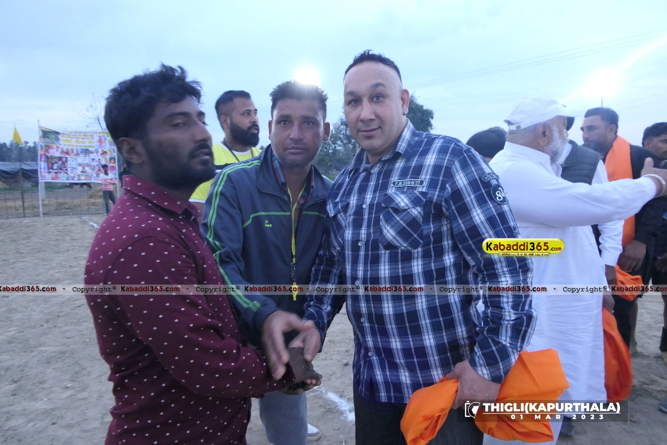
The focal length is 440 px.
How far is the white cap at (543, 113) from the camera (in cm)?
160.0
